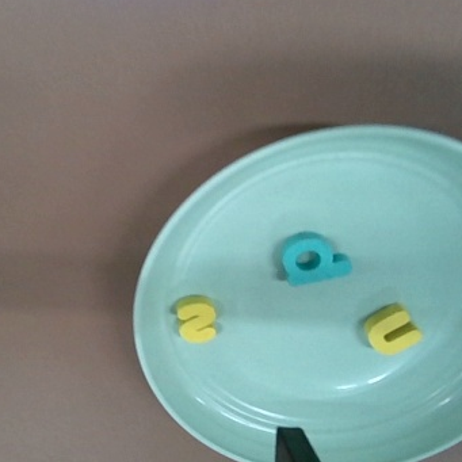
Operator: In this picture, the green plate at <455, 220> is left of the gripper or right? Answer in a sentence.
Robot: The green plate at <455, 220> lies to the gripper's right.
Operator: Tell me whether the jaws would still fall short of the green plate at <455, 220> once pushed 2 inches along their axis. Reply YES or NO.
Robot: YES.
